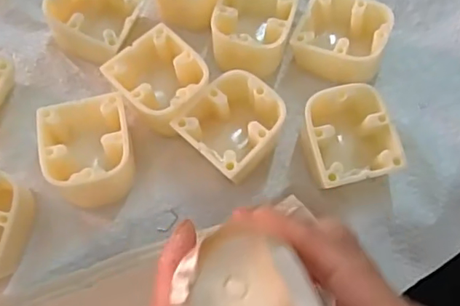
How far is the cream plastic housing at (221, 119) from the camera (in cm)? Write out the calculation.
Opposite edges: (270, 87), (202, 155)
Actual size: about 5.8 cm
Size in the image = sqrt((270 - 202)^2 + (155 - 87)^2) = 96 px
Focal length: about 540 px
Depth = focal length * actual size / size in the image = 540 * 5.8 / 96 = 32.6 cm
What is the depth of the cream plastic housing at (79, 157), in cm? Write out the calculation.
Opposite edges: (86, 98), (86, 207)
Actual size: about 6.4 cm
Size in the image = 207 - 98 = 109 px
Depth = focal length * actual size / size in the image = 540 * 6.4 / 109 = 31.7 cm
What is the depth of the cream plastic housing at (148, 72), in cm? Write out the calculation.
Opposite edges: (111, 59), (175, 134)
Actual size: about 6.2 cm
Size in the image = sqrt((175 - 111)^2 + (134 - 59)^2) = 99 px
Depth = focal length * actual size / size in the image = 540 * 6.2 / 99 = 33.8 cm
